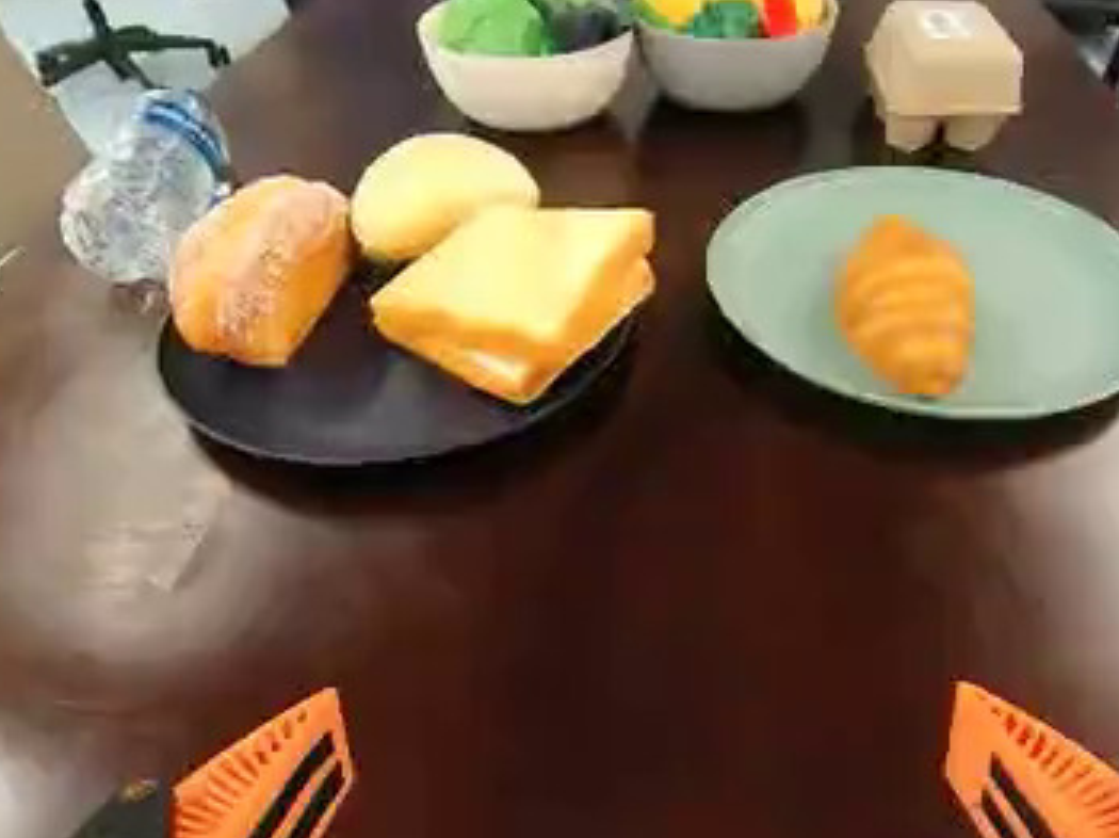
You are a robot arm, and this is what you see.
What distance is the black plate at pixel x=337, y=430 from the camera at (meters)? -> ~0.370 m.
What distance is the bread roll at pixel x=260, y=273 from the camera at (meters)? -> ~0.381 m.
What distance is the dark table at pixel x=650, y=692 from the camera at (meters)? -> ~0.282 m.
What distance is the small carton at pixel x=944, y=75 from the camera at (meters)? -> ~0.533 m.
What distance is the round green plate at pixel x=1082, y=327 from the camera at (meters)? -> ~0.417 m.
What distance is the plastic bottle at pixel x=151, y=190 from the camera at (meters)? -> ~0.433 m.
